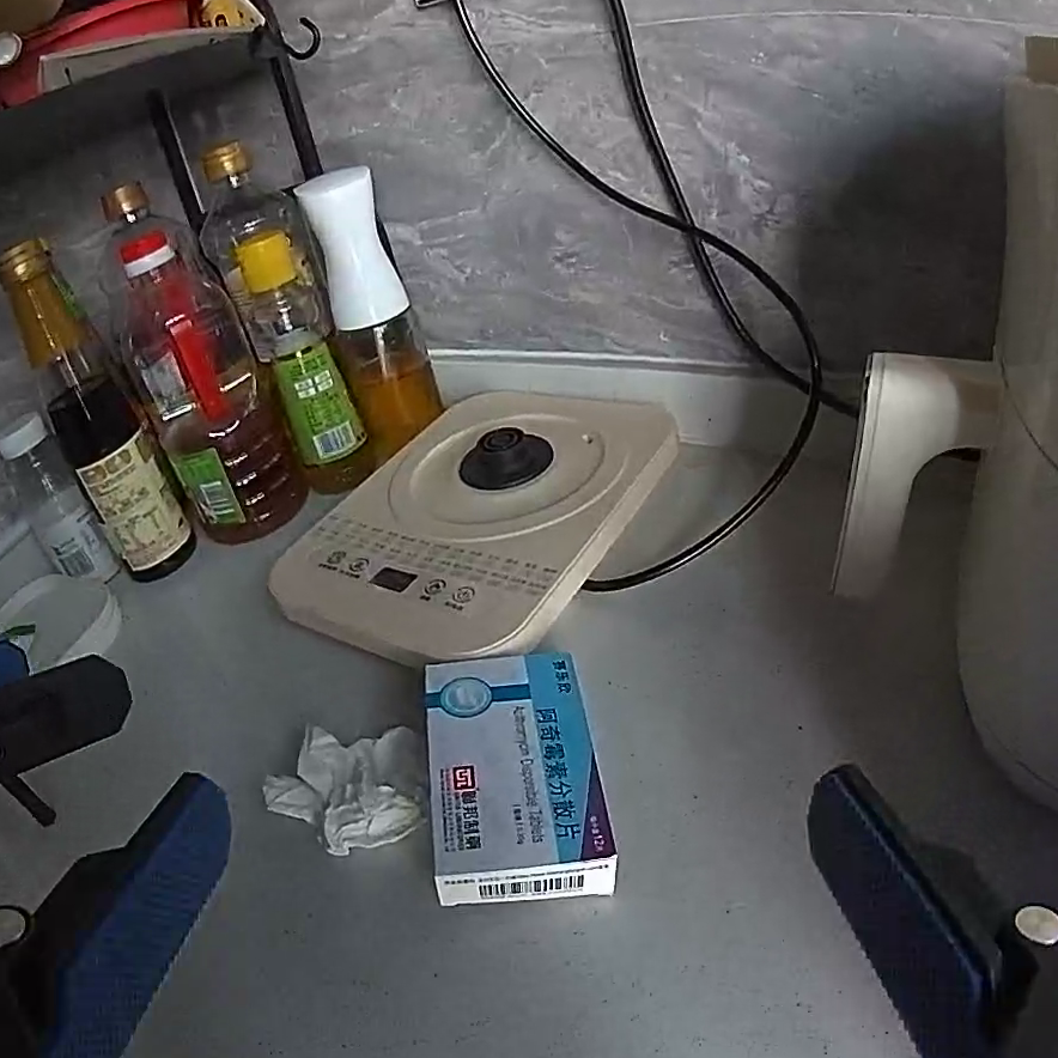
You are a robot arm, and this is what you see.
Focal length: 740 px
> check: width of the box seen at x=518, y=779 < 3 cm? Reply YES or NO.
NO.
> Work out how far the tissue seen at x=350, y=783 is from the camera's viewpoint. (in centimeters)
29.6 cm.
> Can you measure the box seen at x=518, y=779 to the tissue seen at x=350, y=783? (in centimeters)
7.9 cm.
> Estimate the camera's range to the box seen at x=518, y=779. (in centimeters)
26.4 cm.
